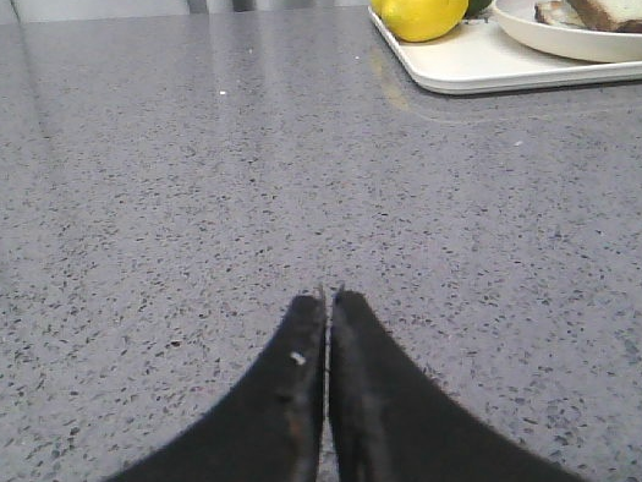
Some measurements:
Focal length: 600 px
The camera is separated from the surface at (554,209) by 26.2 cm.
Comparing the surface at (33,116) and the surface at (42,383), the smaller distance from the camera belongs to the surface at (42,383).
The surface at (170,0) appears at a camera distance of 64.3 cm.
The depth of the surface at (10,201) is 30.5 cm.
